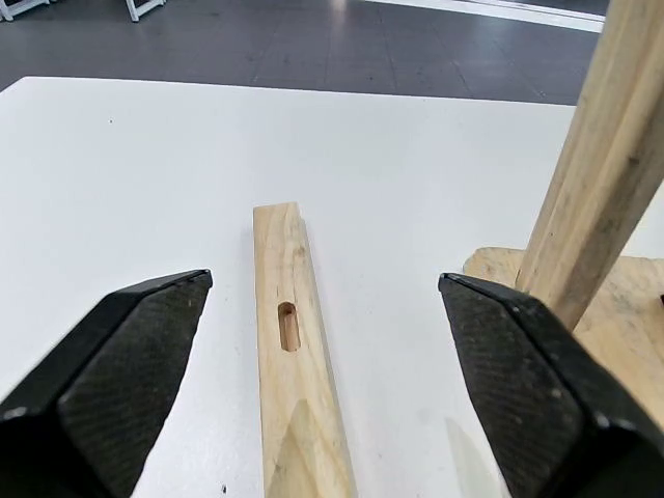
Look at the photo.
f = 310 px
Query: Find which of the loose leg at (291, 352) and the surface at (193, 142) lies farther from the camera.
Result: the surface at (193, 142)
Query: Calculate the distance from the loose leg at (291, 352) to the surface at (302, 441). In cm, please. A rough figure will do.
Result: around 4 centimeters
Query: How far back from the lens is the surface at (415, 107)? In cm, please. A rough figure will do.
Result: around 39 centimeters
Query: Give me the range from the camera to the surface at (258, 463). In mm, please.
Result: around 152 millimeters
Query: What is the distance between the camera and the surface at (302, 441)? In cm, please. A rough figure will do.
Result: around 13 centimeters
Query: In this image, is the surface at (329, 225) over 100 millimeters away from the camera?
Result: yes
